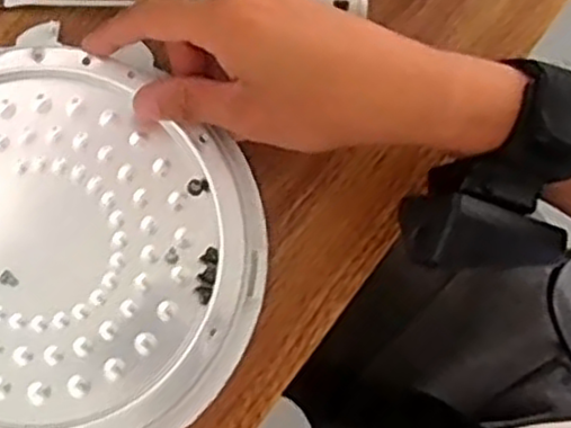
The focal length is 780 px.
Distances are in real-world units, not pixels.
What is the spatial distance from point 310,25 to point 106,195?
123 mm

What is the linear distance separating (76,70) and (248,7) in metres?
0.096

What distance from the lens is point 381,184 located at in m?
0.395

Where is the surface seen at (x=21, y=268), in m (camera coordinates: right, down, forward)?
(-0.120, 0.025, 0.345)

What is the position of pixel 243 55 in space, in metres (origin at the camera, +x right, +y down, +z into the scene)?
(-0.017, -0.065, 0.317)

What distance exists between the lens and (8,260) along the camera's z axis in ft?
1.130

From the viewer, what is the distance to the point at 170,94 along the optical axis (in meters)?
0.350

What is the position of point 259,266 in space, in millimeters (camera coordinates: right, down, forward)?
(-13, 24, 373)

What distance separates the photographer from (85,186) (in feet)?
1.176

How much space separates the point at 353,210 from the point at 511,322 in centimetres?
19.4

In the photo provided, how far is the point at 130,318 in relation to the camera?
352 mm

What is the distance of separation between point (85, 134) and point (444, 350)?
0.923 feet

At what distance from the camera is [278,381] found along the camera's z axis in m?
0.372

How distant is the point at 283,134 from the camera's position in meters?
0.331

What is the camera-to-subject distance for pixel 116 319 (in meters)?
0.351

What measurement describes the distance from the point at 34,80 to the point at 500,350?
33.8 centimetres

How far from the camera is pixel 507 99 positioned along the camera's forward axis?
0.326 metres
